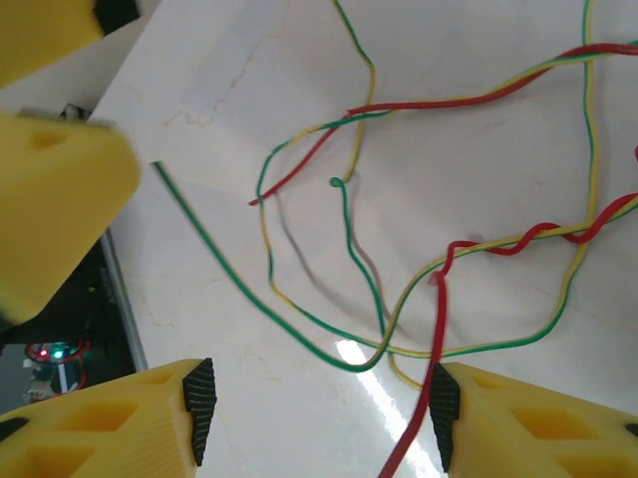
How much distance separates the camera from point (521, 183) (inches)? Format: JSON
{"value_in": 6.7}
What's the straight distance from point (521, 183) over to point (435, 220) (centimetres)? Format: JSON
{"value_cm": 4.1}
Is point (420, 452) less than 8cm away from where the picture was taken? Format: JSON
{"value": false}
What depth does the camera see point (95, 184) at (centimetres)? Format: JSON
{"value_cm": 7.3}
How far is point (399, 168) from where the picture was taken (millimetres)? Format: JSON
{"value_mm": 208}
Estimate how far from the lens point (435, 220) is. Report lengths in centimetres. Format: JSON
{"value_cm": 19.0}
